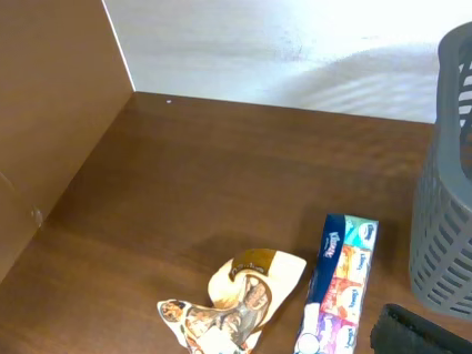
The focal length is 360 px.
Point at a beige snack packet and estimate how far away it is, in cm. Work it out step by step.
Pixel: (252, 283)
Endpoints: (188, 349), (303, 268)
Apparent size = √((303 − 188)² + (349 − 268)²) = 141 px
Actual size ≈ 19.8 cm
Depth = focal length × actual size / apparent size = 360 × 19.8 / 141 = 50.6 cm
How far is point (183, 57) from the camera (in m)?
0.792
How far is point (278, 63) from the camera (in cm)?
71.7
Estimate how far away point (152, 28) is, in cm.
76.3
